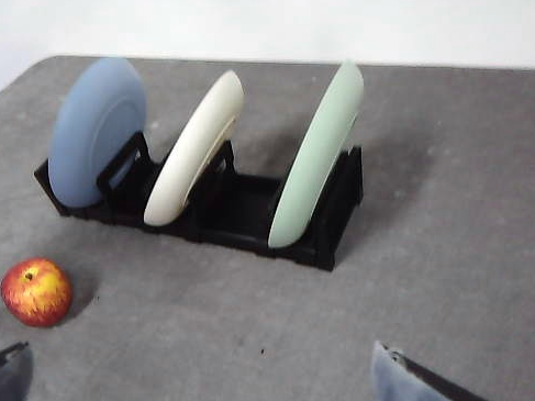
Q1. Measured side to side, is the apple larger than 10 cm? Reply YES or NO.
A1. NO.

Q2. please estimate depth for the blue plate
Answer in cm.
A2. 56.0 cm.

